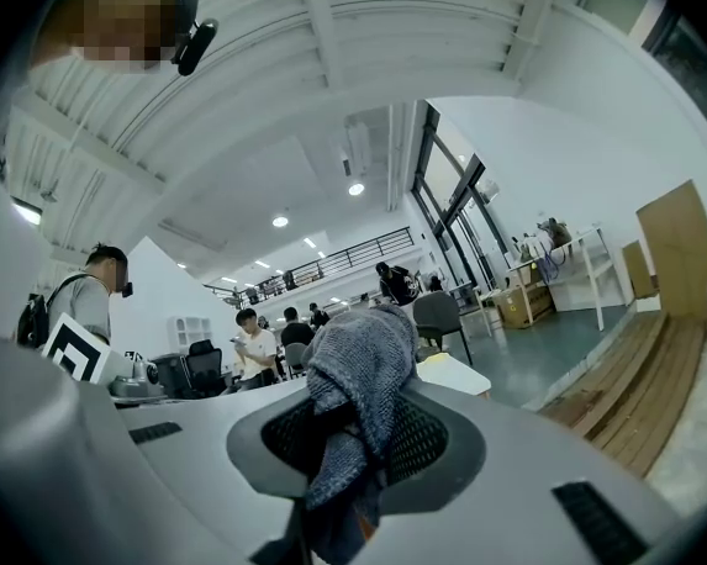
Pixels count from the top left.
Prompt: What's the camera depth reading for the spot at pixel (492,344)?
Response: Around 1.76 m.

Prompt: Give me the depth of the spot at pixel (444,178).
Response: Around 3.99 m.

Prompt: Which one is deeper in the image, the spot at pixel (212,304) or the spot at pixel (307,283)?
Response: The spot at pixel (307,283).

Prompt: What is the depth value of the spot at pixel (513,318)?
Response: Around 1.83 m.

